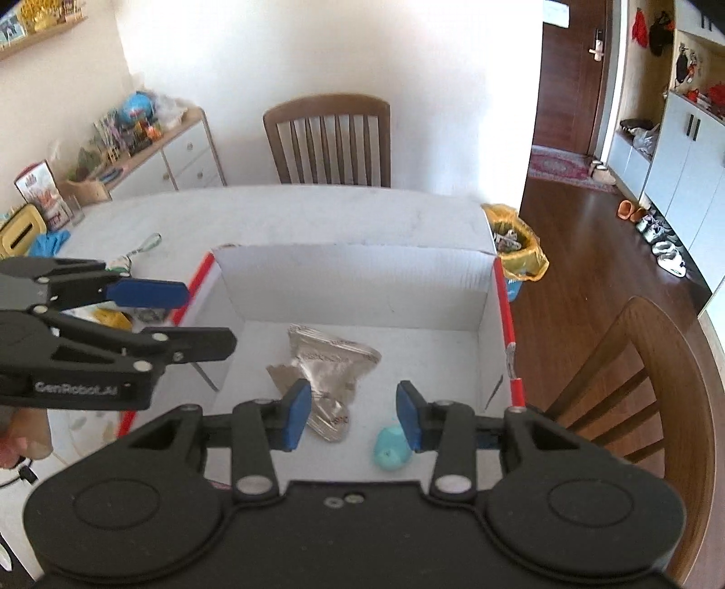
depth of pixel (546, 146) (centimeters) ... 231
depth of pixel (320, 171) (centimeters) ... 123
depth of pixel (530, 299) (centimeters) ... 137
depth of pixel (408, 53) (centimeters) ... 87
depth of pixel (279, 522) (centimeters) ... 5
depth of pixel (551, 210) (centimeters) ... 180
